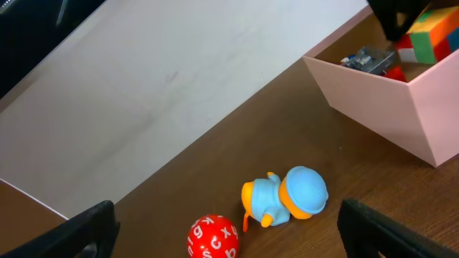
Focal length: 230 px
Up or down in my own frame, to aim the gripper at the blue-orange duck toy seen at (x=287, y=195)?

Down

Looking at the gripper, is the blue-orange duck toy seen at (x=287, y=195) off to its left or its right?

Right

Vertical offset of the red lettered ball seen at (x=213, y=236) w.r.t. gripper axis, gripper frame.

Down 15.4 cm

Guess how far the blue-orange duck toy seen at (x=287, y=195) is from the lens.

26.0 cm

